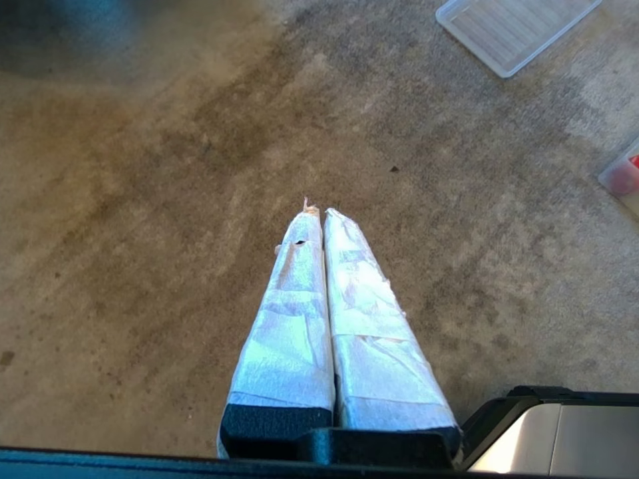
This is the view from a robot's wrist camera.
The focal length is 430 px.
Q1. Which one is farther, camera-wise: pixel (x=247, y=204) or pixel (x=461, y=57)?
A: pixel (x=461, y=57)
B: pixel (x=247, y=204)
A1. A

Q2. Give me the range from the camera to pixel (x=636, y=376).
A: 0.99 m
B: 0.68 m
A2. B

Q3. Can you measure pixel (x=259, y=74) to pixel (x=213, y=144)?
A: 0.29 m
B: 0.16 m
A3. B

Q4. How long would a straight line from pixel (x=33, y=293) to pixel (x=458, y=134) be?
A: 0.75 m
B: 0.42 m
A4. A

Q5. Find the depth of pixel (x=33, y=293).
A: 0.28 m
B: 0.19 m
C: 0.62 m
D: 0.42 m
A5. C

Q6. Please report the distance between the lens and pixel (x=213, y=144).
A: 0.72 m
B: 1.57 m
A6. A

